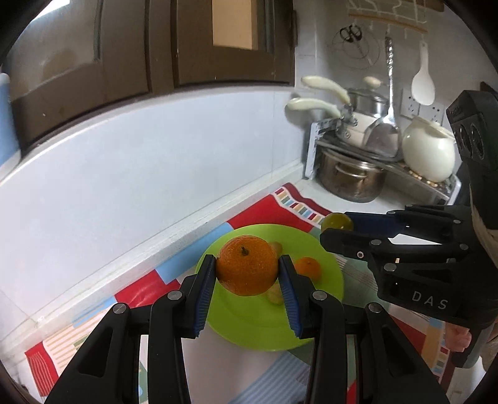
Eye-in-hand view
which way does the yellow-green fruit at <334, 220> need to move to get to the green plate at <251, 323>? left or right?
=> left
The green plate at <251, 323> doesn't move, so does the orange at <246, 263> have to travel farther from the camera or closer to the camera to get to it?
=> farther
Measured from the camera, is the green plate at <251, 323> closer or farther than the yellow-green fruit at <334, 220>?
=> farther
